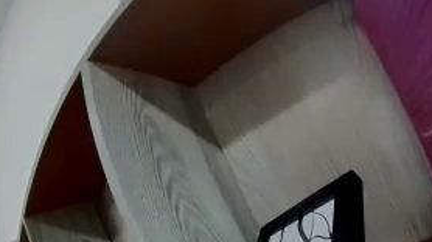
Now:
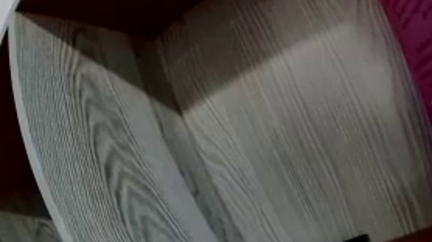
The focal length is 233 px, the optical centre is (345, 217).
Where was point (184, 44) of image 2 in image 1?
[222, 92]
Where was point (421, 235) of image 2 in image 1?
out of view
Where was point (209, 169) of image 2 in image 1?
[244, 194]
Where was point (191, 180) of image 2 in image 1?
[231, 202]
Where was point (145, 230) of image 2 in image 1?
[197, 239]
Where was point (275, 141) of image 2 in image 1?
[299, 171]
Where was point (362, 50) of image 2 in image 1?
[365, 95]
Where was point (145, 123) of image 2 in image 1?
[194, 155]
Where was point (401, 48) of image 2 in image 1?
[396, 91]
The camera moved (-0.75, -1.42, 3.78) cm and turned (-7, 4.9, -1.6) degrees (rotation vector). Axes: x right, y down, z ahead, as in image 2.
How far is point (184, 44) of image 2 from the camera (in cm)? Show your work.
In image 1: (222, 92)
Lens distortion: too large to triangulate
Depth: about 15.0 cm
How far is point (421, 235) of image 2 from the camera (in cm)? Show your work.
In image 1: out of view, so can't triangulate
Depth: about 19.0 cm
